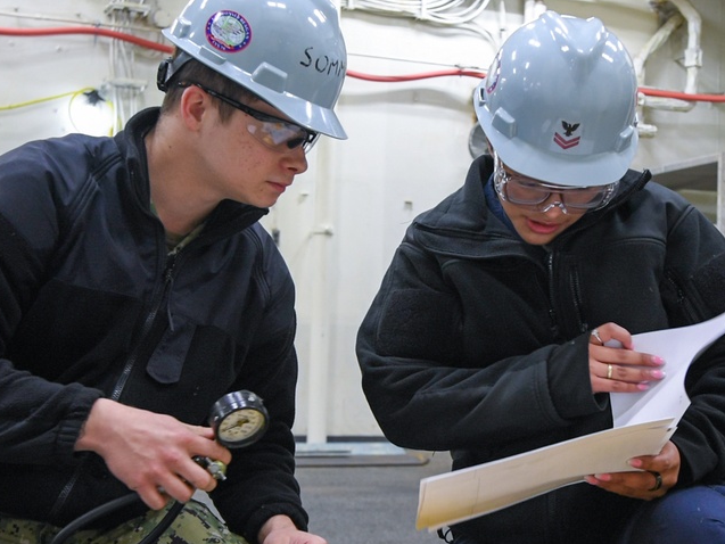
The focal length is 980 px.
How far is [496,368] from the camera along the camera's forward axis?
4.81ft

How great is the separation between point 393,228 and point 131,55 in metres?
1.77

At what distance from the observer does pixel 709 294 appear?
152 centimetres

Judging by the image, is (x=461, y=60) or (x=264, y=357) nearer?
(x=264, y=357)

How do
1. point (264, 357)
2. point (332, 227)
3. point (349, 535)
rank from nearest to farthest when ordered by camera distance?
1. point (264, 357)
2. point (349, 535)
3. point (332, 227)

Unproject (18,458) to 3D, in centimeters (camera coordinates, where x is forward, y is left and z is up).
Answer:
(118, 41, -22)

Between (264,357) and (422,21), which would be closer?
(264,357)

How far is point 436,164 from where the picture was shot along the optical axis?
234 inches

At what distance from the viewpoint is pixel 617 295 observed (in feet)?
4.92

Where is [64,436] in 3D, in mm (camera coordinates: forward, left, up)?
(1161, 353, -195)

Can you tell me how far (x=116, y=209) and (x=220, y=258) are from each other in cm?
18

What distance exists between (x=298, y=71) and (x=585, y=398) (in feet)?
2.00

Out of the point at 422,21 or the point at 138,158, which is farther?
the point at 422,21

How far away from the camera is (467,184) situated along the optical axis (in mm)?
1590

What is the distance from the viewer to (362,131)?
19.0 ft

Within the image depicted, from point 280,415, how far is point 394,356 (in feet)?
0.70

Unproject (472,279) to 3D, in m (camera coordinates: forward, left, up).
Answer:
(1.53, -0.17, -0.01)

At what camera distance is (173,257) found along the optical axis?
142cm

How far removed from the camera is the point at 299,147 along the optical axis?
1412mm

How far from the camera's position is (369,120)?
19.0 ft

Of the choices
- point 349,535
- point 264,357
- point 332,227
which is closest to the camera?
point 264,357

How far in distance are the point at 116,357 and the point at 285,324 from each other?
29 cm

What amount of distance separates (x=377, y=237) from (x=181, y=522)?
441 cm
